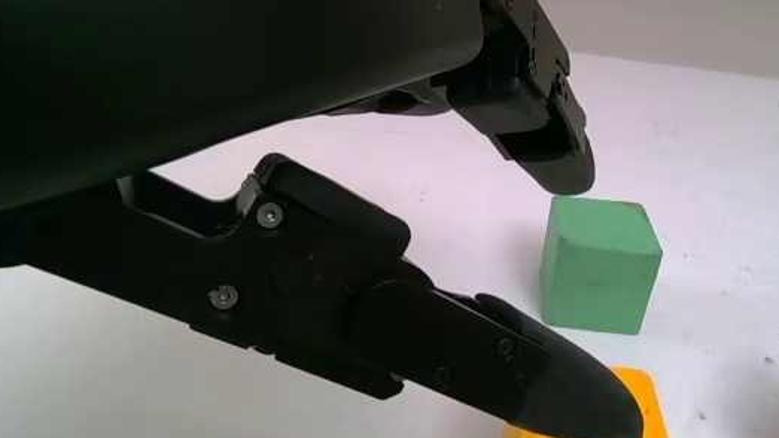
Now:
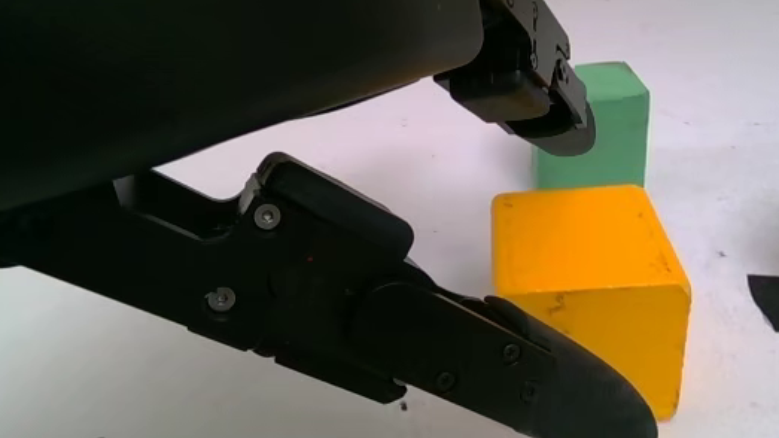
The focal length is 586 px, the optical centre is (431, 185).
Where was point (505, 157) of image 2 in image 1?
[516, 267]
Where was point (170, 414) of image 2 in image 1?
out of view
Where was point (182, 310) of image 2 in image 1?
on the gripper
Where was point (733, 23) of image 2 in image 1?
[738, 142]
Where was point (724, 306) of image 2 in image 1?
out of view
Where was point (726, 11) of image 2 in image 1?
[733, 125]
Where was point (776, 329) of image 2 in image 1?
out of view
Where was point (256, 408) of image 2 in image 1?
out of view
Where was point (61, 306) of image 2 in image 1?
[93, 362]
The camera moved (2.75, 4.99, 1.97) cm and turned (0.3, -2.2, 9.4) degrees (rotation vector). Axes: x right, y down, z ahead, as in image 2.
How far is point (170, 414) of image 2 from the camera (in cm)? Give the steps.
In image 1: out of view, so can't triangulate
Estimated depth: about 17.6 cm
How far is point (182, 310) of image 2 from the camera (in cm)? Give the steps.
In image 1: it moves with the camera, so can't triangulate
Estimated depth: about 7.7 cm
